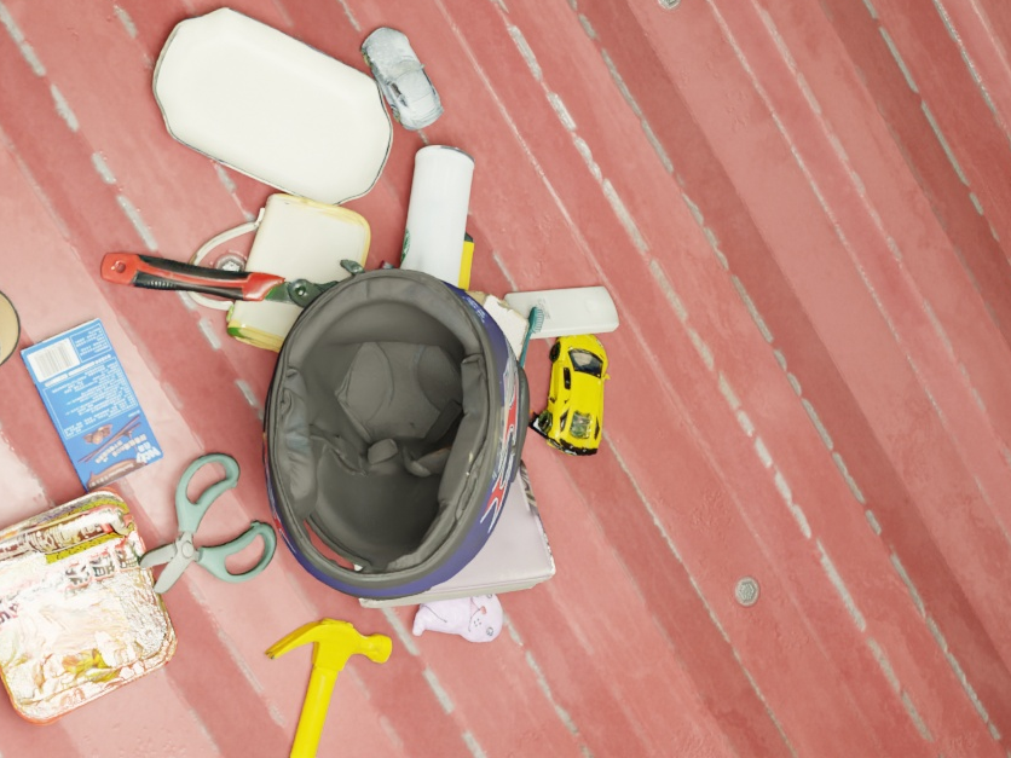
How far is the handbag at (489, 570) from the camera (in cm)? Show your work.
Edge pixels: (364, 607), (526, 472)
Physical size across the line of sight ≈ 22.7 cm
Size in the image = √((526 − 364)² + (607 − 472)²) = 211 px
Focal length ≈ 1110 px
Depth = focal length × physical size / size in the image = 1110 × 22.7 / 211 = 119.4 cm
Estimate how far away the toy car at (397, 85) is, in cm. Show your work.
Edge pixels: (375, 29), (428, 126)
Physical size across the line of sight ≈ 12.4 cm
Size in the image = √((428 − 375)² + (126 − 29)²) = 111 px
Depth = focal length × physical size / size in the image = 1110 × 12.4 / 111 = 124.0 cm
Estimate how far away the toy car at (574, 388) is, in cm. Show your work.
Edge pixels: (581, 334), (568, 454)
Physical size across the line of sight ≈ 13.8 cm
Size in the image = √((581 − 568)² + (454 − 334)²) = 121 px
Depth = focal length × physical size / size in the image = 1110 × 13.8 / 121 = 126.6 cm
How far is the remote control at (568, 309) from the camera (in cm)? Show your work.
Edge pixels: (510, 308), (613, 300)
Physical size across the line of sight ≈ 12.0 cm
Size in the image = √((613 − 510)² + (308 − 300)²) = 103 px
Depth = focal length × physical size / size in the image = 1110 × 12.0 / 103 = 129.3 cm
